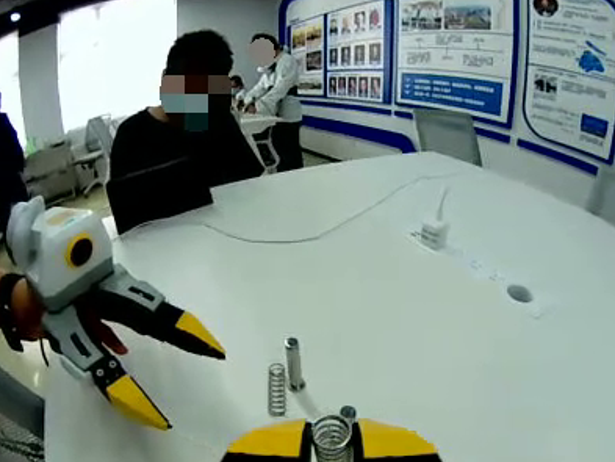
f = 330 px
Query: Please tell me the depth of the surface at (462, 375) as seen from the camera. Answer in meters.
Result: 0.272 meters
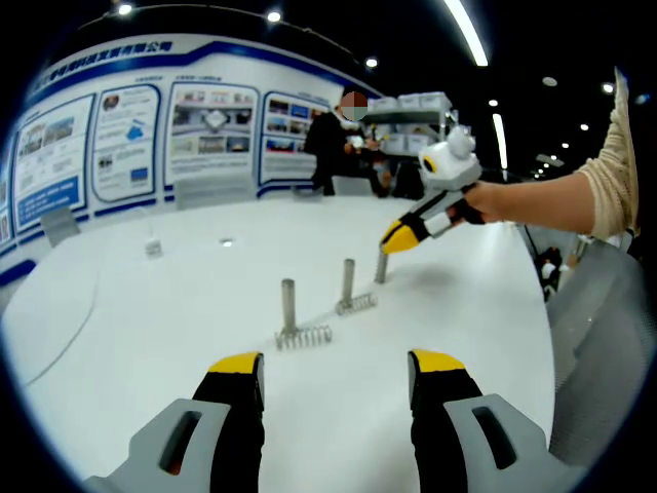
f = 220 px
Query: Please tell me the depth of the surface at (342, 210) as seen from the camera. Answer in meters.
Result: 0.894 meters
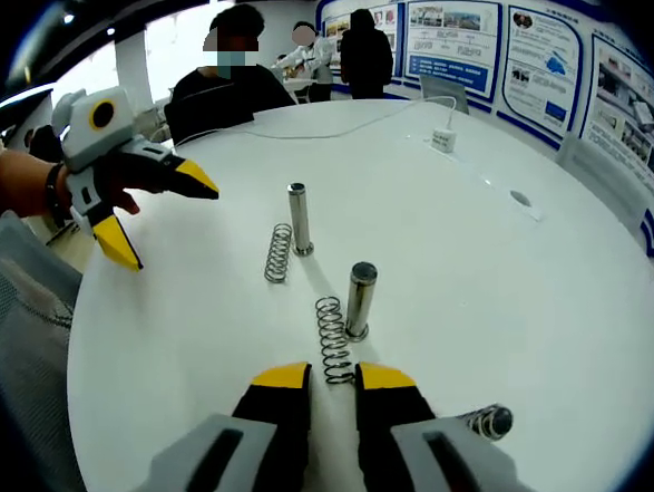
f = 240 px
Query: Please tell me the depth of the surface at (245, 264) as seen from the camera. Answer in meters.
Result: 0.177 meters
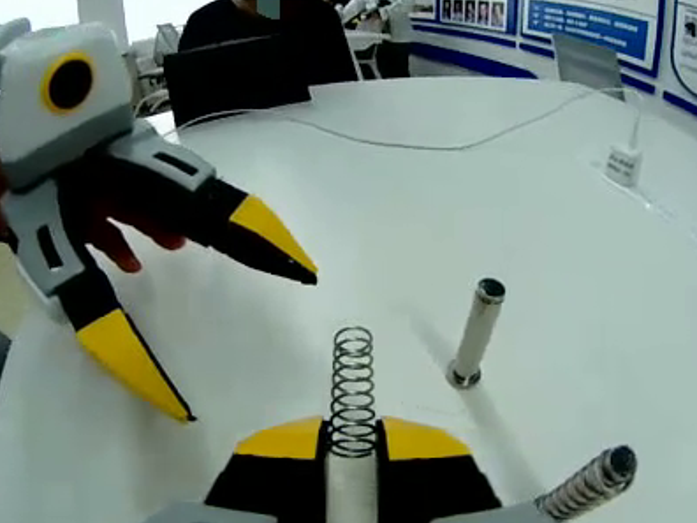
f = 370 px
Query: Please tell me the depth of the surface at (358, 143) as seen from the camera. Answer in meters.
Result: 0.401 meters
